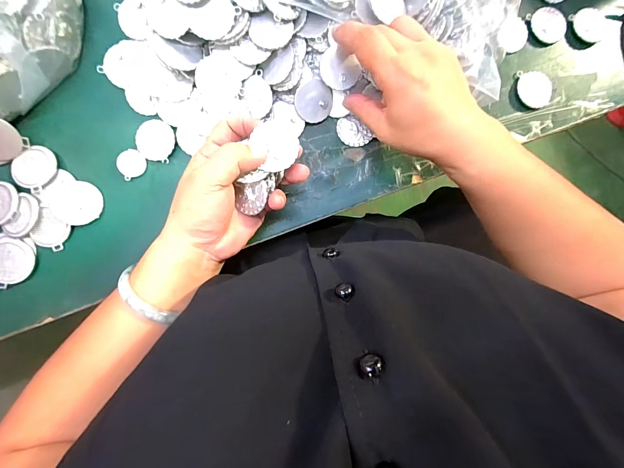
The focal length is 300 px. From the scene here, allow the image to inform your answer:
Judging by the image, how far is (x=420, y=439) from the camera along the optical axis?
115 millimetres

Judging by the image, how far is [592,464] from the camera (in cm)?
11.1

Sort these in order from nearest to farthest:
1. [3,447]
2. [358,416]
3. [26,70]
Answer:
[358,416]
[3,447]
[26,70]

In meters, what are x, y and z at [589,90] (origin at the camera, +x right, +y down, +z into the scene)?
(0.289, -0.149, 0.315)

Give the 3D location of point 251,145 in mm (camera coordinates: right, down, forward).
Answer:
(-43, -63, 217)

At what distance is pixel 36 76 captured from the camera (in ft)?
0.842

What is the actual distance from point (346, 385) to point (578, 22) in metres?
0.420

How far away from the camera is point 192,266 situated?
23.0 cm

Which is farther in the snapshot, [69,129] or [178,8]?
[69,129]

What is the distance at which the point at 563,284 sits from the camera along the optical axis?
24.1cm

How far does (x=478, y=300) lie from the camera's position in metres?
0.164

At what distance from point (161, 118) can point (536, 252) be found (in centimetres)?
35.0

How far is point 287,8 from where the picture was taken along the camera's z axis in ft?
0.823

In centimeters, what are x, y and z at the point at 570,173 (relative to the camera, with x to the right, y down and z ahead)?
(94.1, -22.1, 110.3)

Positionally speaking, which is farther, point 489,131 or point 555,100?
point 555,100

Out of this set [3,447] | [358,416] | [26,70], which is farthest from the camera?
[26,70]

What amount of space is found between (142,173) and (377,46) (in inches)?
9.19

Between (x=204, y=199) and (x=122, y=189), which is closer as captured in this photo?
(x=204, y=199)

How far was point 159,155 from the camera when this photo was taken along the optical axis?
0.288 m

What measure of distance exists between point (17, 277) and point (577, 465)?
0.405 meters

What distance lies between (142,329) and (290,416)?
0.487 feet

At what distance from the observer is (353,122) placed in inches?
11.74

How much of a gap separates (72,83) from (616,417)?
0.447 meters
